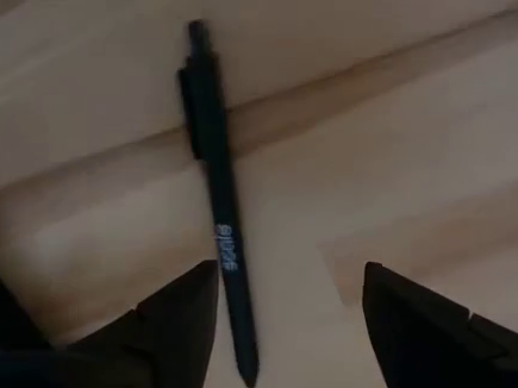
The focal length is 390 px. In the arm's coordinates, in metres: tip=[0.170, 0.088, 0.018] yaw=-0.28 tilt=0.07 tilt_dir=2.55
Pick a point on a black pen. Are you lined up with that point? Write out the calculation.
Black pen: at (219, 226)
Going straight down, the gripper lands at: (294, 236)
Error right in the picture ~ -0.028 m
Error up in the picture ~ 0.006 m
Picture right, in the arm's axes = (cos(yaw), sin(yaw)) = (cos(-0.28), sin(-0.28)) = (0.961, -0.276)
Picture up, in the arm's axes = (-sin(yaw), cos(yaw)) = (0.276, 0.961)
Move = error right * picture right + error up * picture up = -0.028 * (0.961, -0.276) + 0.006 * (0.276, 0.961) = (-0.025, 0.013) m
Target = tip + move = (0.170, 0.088) + (-0.025, 0.013) = (0.145, 0.101) m
Length of the move = sqrt((-0.025)**2 + 0.013**2) = 0.028 m
Lined up (within 0.02 m)? 0.028 >= 0.02, so no
